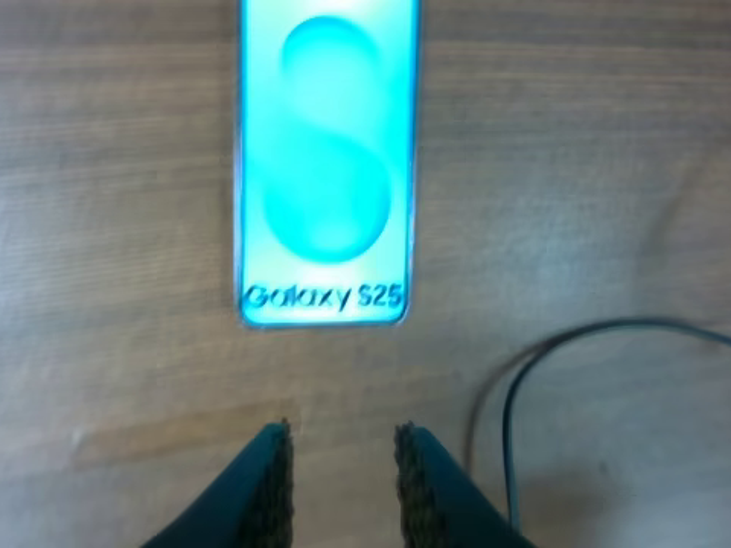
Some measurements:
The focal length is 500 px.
From where this photo was taken, how far away is the point at (198, 280)? (in centimetres) Answer in JSON. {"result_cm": 19.1}
From where this photo was taken, how far away is the point at (663, 296)? (in centimetres) Answer in JSON. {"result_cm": 25.6}
From where this photo was taken, how far away is the point at (728, 168)? (in centimetres) Answer in JSON. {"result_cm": 25.9}
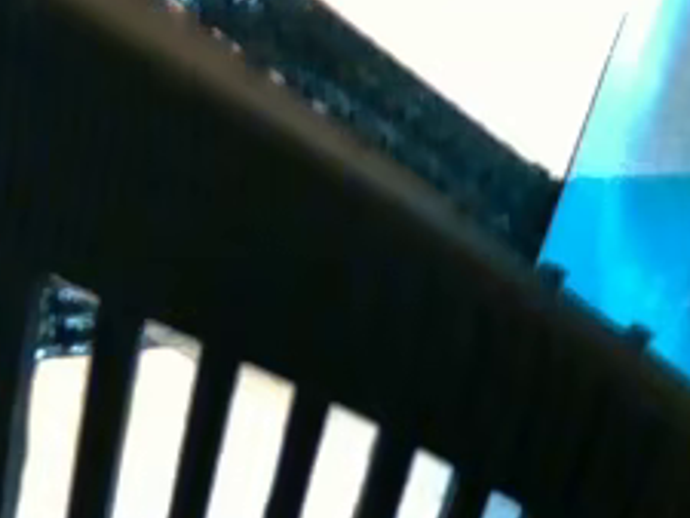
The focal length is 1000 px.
From where this photo was taken, how far away is the point at (532, 50)? (in centimetres) Answer in JSON. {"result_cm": 20.3}
From where this photo was taken, how far away is the point at (44, 127)? (in centimetres) Answer in JSON. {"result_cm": 4.0}
From where this photo was taken, how far away is the point at (72, 176)? (in centimetres) Answer in JSON. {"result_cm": 4.1}
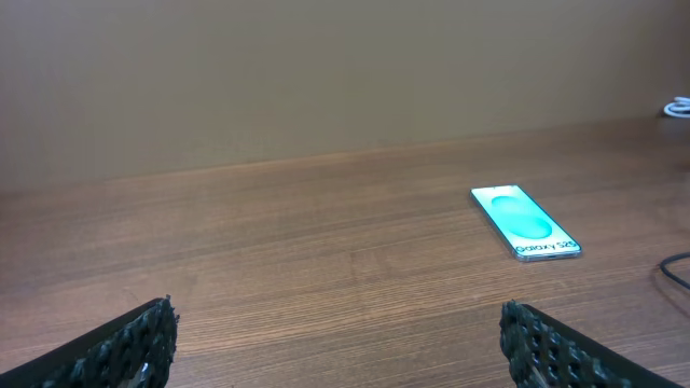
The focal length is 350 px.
From where this photo was taken, how far away is the point at (623, 182)? (in centimetres) Answer in JSON. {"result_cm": 49.0}
From where this photo was taken, how far away is the point at (35, 313)? (in centimetres) Answer in JSON. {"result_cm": 33.0}
From where this photo was taken, how far away is the point at (301, 261)? (in centimetres) Answer in JSON. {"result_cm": 37.8}
